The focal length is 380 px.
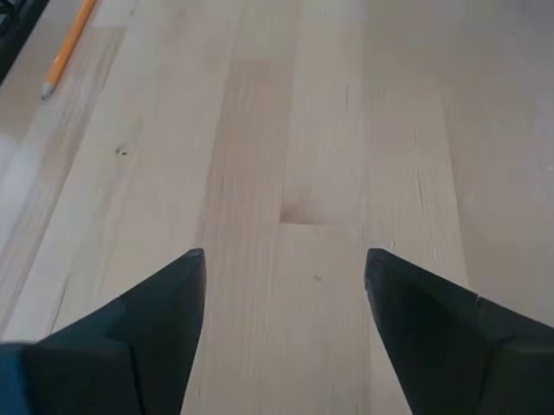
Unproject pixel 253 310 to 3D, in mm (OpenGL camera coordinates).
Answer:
(-12, -51, -187)

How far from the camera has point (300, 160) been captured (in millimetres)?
226

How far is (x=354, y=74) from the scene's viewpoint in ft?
0.835

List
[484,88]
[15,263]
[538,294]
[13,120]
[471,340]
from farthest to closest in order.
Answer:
[13,120], [484,88], [15,263], [538,294], [471,340]

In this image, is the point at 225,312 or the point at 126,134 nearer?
the point at 225,312

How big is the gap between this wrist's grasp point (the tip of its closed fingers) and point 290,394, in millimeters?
87

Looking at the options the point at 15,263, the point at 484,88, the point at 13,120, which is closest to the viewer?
the point at 15,263

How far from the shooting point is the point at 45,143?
25.1cm

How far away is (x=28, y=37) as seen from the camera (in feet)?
1.021

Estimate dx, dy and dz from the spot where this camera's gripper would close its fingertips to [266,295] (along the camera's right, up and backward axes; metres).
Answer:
(-0.010, -0.026, -0.080)

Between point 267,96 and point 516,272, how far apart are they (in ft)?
0.573

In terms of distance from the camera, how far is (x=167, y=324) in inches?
2.78

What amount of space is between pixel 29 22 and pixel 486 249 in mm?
389

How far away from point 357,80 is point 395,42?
4.5cm

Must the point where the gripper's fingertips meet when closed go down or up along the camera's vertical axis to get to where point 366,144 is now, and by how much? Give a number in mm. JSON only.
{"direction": "up", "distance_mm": 56}

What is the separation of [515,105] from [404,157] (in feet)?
0.254

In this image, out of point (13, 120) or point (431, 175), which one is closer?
point (431, 175)

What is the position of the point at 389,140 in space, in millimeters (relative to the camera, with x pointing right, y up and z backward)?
(67, 40, -228)

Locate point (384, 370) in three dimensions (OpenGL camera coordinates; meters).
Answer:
(0.048, -0.073, -0.170)

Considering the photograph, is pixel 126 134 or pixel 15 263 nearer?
pixel 15 263

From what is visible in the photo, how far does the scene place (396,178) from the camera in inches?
8.48

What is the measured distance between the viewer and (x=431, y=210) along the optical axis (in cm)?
20.4

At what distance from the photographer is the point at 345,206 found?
0.209 metres

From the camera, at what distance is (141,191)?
0.739 feet

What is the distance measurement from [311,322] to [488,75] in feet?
0.632

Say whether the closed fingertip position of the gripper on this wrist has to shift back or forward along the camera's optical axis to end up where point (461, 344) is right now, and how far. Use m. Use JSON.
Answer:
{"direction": "back", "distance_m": 0.042}

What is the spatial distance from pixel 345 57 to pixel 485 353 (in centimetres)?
23.8
